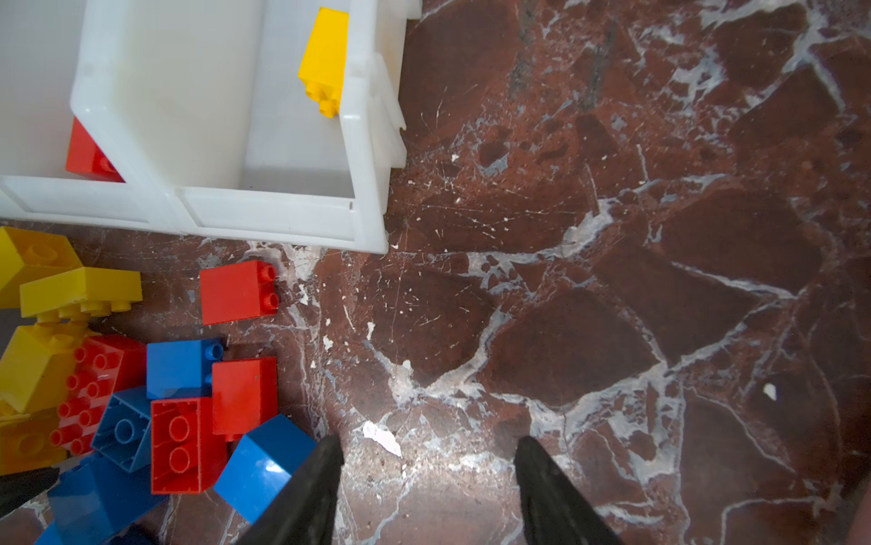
To get the red lego seen at <237, 288> out of the picture by the shortest sideways route, do I slide it right or left?
Answer:
left
Someone facing the camera is told to glance toward the red lego seen at <237, 288>. With 12 o'clock straight ahead, should they glance nearer 3 o'clock or 9 o'clock?
Answer:
3 o'clock
